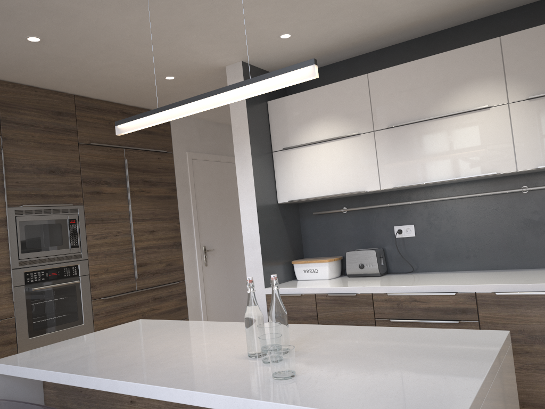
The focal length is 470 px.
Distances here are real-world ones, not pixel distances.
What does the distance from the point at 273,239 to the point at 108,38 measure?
174 centimetres

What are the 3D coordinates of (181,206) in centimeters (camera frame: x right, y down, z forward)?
(-90, 2, 466)

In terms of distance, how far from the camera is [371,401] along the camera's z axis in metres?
1.11

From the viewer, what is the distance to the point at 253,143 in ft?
11.3

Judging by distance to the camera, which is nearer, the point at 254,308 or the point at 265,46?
the point at 254,308

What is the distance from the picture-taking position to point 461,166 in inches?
113

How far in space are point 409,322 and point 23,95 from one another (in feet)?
10.1

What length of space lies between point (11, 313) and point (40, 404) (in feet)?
4.97

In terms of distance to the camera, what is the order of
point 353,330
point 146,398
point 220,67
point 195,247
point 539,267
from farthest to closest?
point 195,247, point 220,67, point 539,267, point 353,330, point 146,398

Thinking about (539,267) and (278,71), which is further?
(539,267)

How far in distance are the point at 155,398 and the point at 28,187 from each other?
2.54 metres

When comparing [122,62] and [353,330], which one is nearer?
[353,330]

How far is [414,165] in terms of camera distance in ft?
9.97

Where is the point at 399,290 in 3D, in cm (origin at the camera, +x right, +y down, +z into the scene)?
(76, 51, 282)

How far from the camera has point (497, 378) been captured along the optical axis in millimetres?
1314

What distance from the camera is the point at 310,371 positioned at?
1377mm

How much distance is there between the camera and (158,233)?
4.37 metres

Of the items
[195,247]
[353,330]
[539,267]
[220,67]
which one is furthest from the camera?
[195,247]

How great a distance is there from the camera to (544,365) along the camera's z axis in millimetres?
2414

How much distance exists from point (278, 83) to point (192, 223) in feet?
10.9

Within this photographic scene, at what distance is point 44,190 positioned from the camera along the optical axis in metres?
3.49

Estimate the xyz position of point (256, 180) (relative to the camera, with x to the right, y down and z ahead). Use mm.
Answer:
(-114, -175, 3420)

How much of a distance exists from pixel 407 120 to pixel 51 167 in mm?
2604
